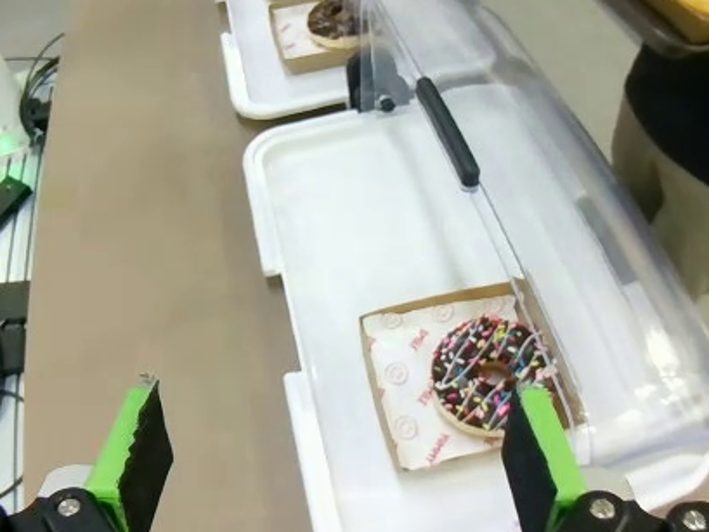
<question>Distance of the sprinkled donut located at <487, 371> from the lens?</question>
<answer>45.0cm</answer>
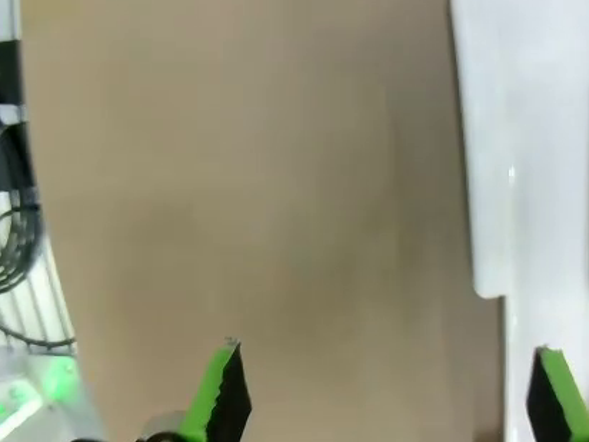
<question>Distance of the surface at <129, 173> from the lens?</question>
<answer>27.5cm</answer>
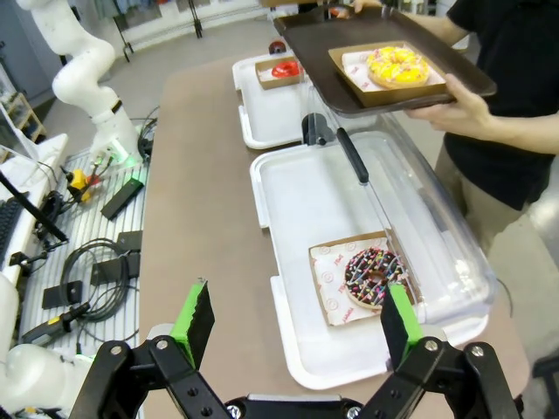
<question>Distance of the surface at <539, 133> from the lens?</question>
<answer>34.5cm</answer>
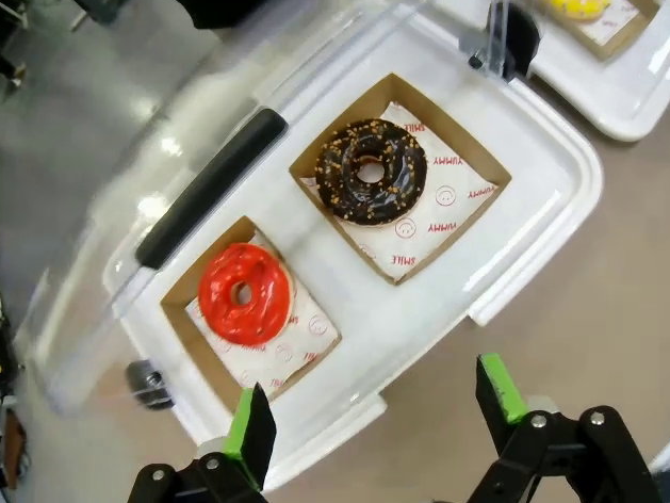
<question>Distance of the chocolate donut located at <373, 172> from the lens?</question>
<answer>32.5cm</answer>
